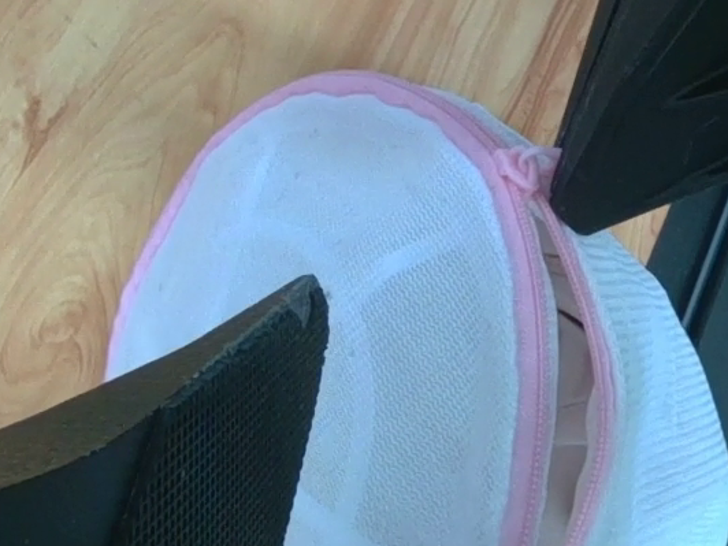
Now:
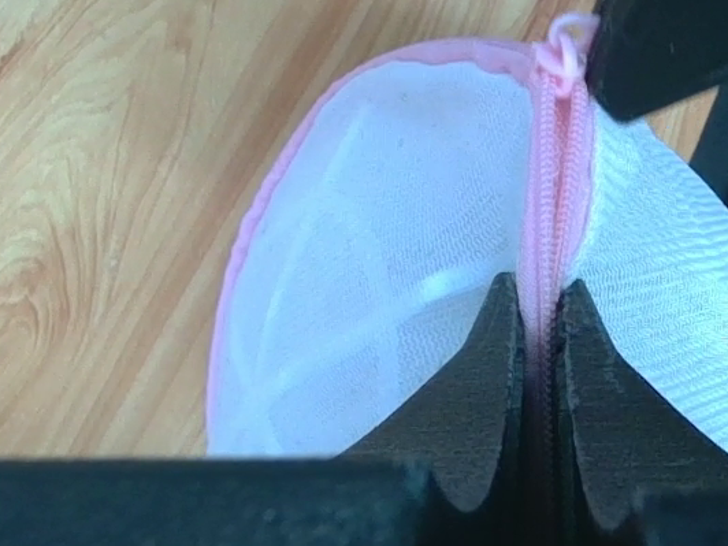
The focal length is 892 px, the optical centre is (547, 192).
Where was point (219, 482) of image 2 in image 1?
on the gripper
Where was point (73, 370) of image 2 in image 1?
hidden
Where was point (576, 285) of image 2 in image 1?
moved
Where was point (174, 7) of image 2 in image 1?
[203, 72]
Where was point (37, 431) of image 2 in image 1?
hidden
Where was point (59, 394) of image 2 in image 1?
hidden
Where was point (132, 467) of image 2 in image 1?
on the gripper
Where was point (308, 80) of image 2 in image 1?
hidden
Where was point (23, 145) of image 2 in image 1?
[68, 199]
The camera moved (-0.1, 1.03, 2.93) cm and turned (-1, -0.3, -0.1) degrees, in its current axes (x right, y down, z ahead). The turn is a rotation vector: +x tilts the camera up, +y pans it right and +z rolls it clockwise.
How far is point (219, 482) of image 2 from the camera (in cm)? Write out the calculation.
In image 1: it moves with the camera, so can't triangulate
Estimated depth: about 3.4 cm
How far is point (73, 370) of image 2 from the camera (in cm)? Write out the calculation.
In image 1: hidden, so can't triangulate
Estimated depth: about 24.4 cm
